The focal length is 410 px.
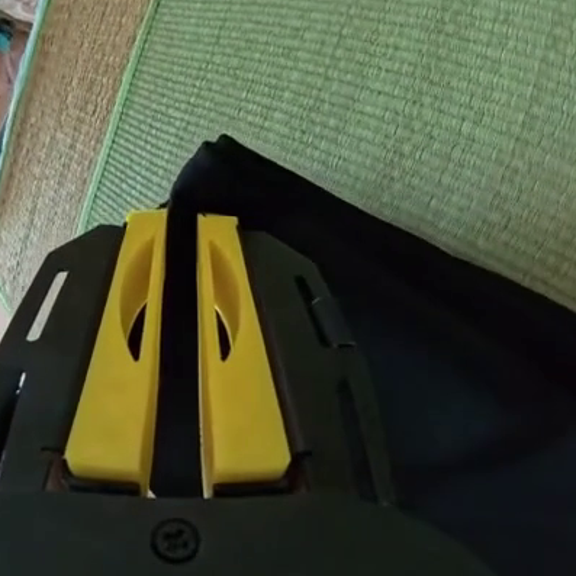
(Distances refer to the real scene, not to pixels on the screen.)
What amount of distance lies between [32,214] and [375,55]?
0.45 metres

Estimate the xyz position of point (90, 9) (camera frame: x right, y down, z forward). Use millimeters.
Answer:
(-222, -337, 374)

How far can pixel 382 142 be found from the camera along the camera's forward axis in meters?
0.23

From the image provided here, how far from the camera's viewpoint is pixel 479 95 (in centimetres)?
19.9

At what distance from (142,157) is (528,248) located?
0.31 m

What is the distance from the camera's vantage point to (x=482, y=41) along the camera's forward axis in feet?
0.63

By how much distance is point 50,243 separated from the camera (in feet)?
1.41

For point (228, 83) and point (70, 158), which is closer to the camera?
point (228, 83)

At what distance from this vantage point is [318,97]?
24.9 cm

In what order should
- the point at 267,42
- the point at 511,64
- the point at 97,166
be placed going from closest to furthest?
the point at 511,64 < the point at 267,42 < the point at 97,166

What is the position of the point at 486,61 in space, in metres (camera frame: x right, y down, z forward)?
(0.116, -0.116, 0.193)

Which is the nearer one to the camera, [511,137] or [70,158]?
[511,137]

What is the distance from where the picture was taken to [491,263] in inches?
8.19

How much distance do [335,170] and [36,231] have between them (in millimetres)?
400

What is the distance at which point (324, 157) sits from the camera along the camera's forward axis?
0.826 feet

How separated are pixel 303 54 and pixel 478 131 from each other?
0.412 ft

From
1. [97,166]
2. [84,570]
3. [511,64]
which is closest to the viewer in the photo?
[84,570]

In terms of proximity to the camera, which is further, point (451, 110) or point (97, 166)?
point (97, 166)

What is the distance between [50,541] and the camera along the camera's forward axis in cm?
4.2

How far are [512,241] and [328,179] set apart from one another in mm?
114

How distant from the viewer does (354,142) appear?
24.0cm

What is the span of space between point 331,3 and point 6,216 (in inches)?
20.50

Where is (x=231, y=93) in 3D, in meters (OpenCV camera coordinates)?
(-0.038, -0.146, 0.284)
